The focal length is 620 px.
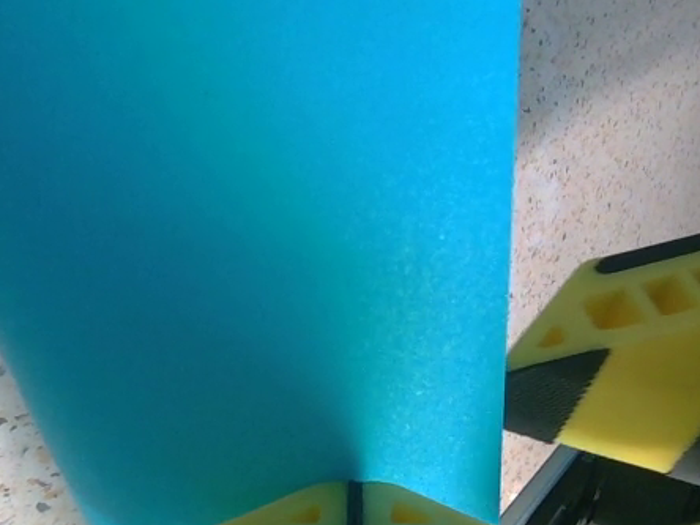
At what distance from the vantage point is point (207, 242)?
0.236 feet

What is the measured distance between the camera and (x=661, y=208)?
0.388m

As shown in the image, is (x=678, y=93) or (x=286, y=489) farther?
(x=678, y=93)

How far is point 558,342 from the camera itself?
0.121m

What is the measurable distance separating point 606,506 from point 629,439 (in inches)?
12.67

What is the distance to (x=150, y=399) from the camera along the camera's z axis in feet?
0.277

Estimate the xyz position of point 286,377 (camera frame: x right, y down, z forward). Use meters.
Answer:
(-0.008, 0.015, 0.081)

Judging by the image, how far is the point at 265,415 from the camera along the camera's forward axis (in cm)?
8.4

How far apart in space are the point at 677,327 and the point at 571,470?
0.322 m

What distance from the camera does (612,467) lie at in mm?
413

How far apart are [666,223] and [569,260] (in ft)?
0.513

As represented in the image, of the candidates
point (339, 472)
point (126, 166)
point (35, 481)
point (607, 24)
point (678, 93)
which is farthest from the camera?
point (678, 93)

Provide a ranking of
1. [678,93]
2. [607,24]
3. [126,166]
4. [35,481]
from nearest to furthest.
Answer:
[126,166] → [35,481] → [607,24] → [678,93]

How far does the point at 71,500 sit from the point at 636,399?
0.119 metres

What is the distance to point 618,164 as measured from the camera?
0.308 m

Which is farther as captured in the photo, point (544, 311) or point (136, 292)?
point (544, 311)

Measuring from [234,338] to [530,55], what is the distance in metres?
0.173

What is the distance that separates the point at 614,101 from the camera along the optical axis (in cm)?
27.9

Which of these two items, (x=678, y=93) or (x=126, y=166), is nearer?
(x=126, y=166)

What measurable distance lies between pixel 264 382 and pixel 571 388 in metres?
0.071

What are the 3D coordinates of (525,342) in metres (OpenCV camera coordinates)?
(0.036, 0.016, 0.124)

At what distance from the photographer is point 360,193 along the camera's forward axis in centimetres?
7.2

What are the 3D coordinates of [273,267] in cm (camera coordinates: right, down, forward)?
(-0.9, 0.1, 7.4)
